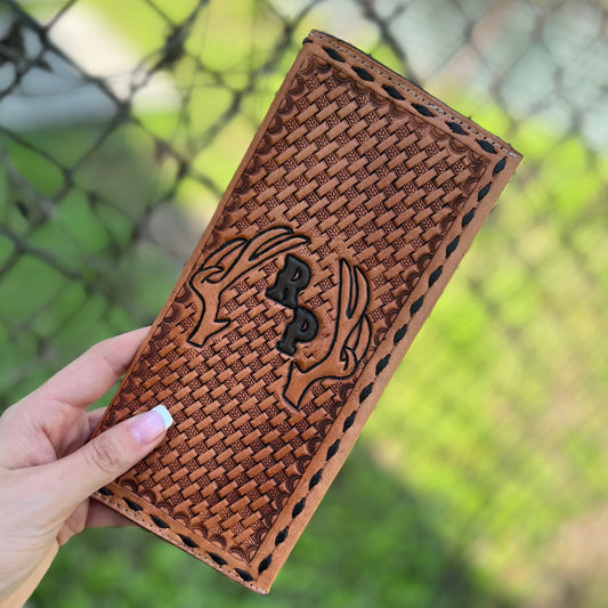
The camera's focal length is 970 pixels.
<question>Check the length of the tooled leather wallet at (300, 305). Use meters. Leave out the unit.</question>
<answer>0.176</answer>
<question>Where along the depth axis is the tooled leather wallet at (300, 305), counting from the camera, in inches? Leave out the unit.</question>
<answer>13.1</answer>
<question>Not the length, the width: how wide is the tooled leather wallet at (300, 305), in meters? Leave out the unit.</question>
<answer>0.078</answer>
